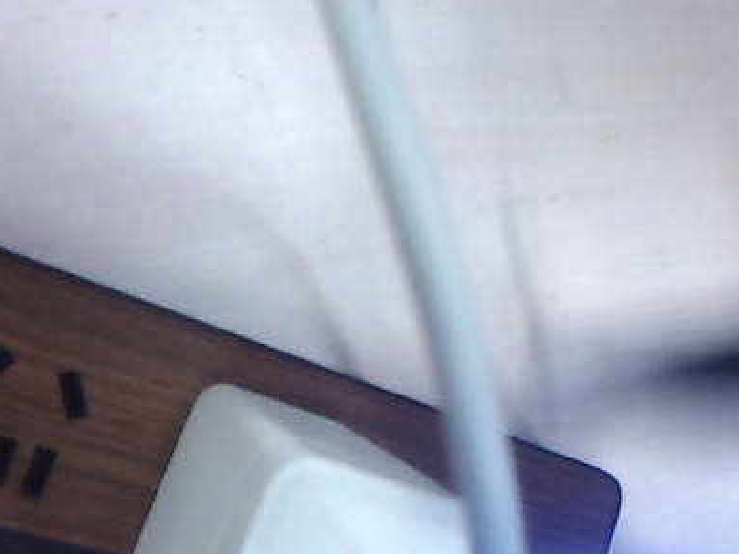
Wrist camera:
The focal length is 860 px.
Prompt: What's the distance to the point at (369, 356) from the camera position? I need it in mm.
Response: around 192 mm

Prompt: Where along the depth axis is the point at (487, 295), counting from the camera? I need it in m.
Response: around 0.200 m

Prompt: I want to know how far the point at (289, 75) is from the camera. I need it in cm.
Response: around 18.8 cm

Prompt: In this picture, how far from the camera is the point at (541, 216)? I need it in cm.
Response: around 20.4 cm

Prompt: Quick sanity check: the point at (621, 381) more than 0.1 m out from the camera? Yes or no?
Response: yes

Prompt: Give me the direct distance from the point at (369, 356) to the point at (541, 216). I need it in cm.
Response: around 5.3 cm

